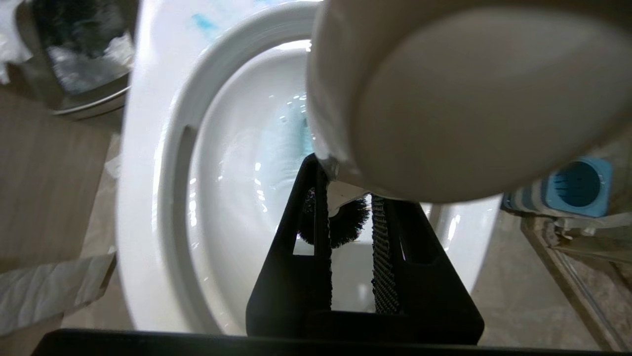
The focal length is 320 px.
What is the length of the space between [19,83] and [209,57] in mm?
426

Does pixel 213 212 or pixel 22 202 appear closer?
pixel 213 212

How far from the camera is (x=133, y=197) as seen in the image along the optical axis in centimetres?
30.4

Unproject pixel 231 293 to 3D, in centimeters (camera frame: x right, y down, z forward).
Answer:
(-9.6, 13.4, 36.7)

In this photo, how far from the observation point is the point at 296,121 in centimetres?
47.6

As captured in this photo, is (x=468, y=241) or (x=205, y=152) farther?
(x=205, y=152)

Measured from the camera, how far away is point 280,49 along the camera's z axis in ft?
1.246

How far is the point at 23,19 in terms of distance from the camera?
0.425m

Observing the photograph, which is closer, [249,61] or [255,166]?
[249,61]

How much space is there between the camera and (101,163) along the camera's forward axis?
2.397 ft

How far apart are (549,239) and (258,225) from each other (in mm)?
604

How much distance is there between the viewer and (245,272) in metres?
0.395

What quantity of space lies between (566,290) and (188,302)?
76.1 centimetres

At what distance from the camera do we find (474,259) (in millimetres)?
300

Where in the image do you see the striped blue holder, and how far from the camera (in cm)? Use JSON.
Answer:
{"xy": [568, 190], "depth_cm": 55.4}

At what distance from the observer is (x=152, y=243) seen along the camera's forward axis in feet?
0.986

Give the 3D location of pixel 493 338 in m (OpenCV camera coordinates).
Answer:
(0.387, 0.351, 0.683)

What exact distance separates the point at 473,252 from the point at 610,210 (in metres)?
0.412
